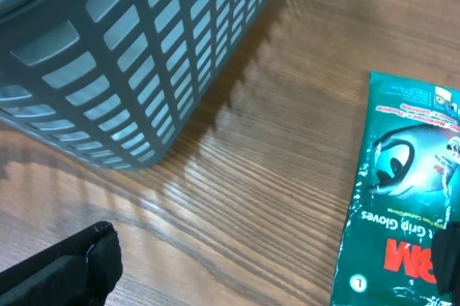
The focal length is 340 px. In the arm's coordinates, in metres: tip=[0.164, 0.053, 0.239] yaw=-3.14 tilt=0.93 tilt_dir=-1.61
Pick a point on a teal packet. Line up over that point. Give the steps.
Teal packet: pixel (412, 191)
Spot straight below the gripper: (263, 277)
Offset right in the image ≈ 0.155 m
Offset up in the image ≈ 0.084 m
Image right, in the arm's axes = (cos(yaw), sin(yaw)) = (cos(-3.14), sin(-3.14)) = (-1.000, -0.002)
Image up, in the arm's axes = (-sin(yaw), cos(yaw)) = (0.002, -1.000)
Move = offset right · image right + offset up · image up = 0.155 · (-1.000, -0.002) + 0.084 · (0.002, -1.000) = (-0.155, -0.084) m
Goal = tip + move = (0.164, 0.053) + (-0.155, -0.084) = (0.009, -0.031) m
Distance to move = √((-0.155)² + (-0.084)²) = 0.176 m
Lined up already (within 0.02 m)? 0.176 ≥ 0.02, so no
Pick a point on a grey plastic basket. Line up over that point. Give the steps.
Grey plastic basket: pixel (86, 59)
Spot straight below the gripper: (263, 277)
Offset right in the image ≈ -0.096 m
Offset up in the image ≈ 0.090 m
Image right, in the arm's axes = (cos(yaw), sin(yaw)) = (cos(-3.14), sin(-3.14)) = (-1.000, -0.002)
Image up, in the arm's axes = (-sin(yaw), cos(yaw)) = (0.002, -1.000)
Move = offset right · image right + offset up · image up = -0.096 · (-1.000, -0.002) + 0.090 · (0.002, -1.000) = (0.096, -0.090) m
Goal = tip + move = (0.164, 0.053) + (0.096, -0.090) = (0.260, -0.037) m
Distance to move = √(0.096² + (-0.090)²) = 0.132 m
Lined up already (within 0.02 m)? 0.132 ≥ 0.02, so no
